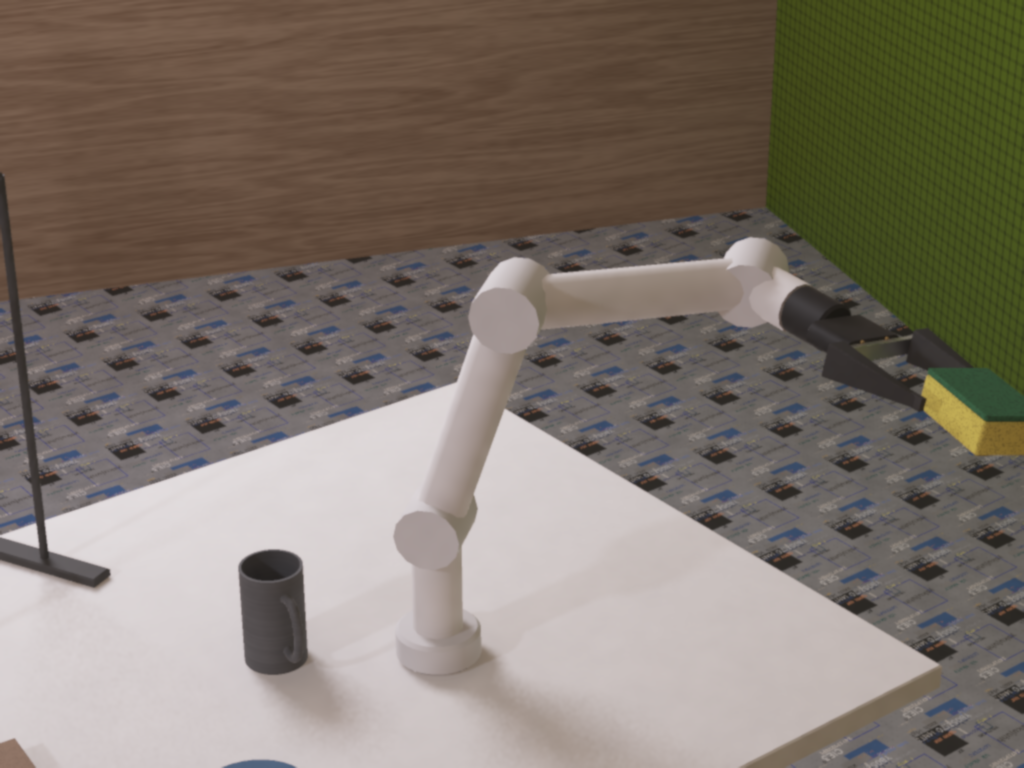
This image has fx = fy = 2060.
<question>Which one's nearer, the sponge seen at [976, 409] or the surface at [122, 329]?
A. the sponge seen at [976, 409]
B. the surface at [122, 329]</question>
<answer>A</answer>
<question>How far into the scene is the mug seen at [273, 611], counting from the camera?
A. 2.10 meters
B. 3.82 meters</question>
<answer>A</answer>
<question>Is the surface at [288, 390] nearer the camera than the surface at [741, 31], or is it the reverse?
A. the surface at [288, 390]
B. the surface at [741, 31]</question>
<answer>A</answer>
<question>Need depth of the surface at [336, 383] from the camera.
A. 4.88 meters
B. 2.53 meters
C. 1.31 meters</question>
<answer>A</answer>
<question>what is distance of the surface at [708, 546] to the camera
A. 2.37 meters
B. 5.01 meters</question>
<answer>A</answer>
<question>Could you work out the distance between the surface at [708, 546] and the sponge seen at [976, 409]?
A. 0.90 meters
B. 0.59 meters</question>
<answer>B</answer>
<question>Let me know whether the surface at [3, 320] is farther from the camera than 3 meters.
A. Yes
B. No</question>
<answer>A</answer>
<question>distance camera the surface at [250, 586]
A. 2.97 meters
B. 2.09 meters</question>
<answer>B</answer>
